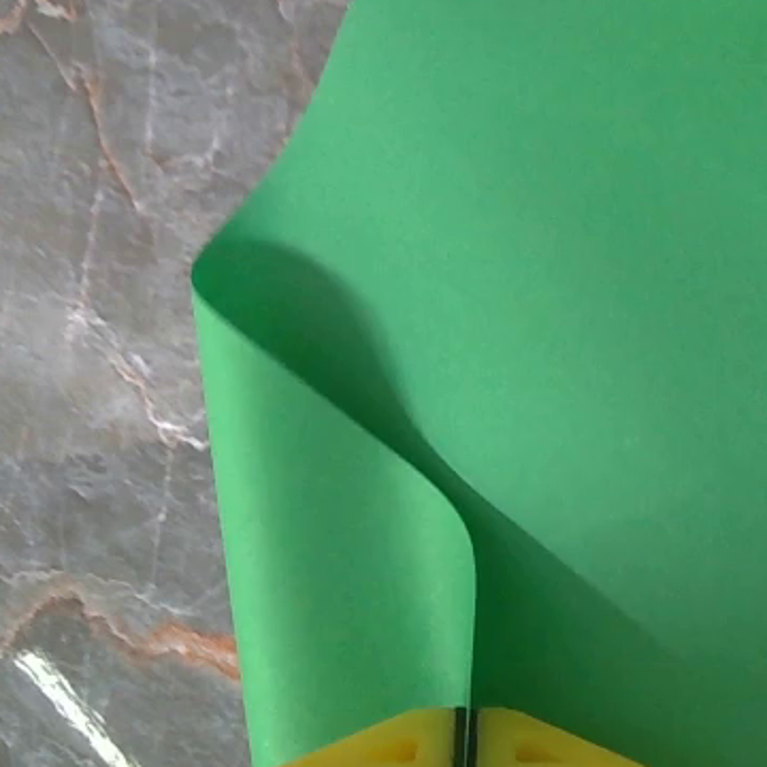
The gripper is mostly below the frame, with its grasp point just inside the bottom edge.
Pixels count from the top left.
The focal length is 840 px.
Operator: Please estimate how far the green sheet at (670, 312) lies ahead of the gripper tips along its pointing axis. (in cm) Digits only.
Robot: 1.3
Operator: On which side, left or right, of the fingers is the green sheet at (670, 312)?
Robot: right
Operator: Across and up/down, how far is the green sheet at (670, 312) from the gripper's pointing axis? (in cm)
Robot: right by 2.0, up by 4.7
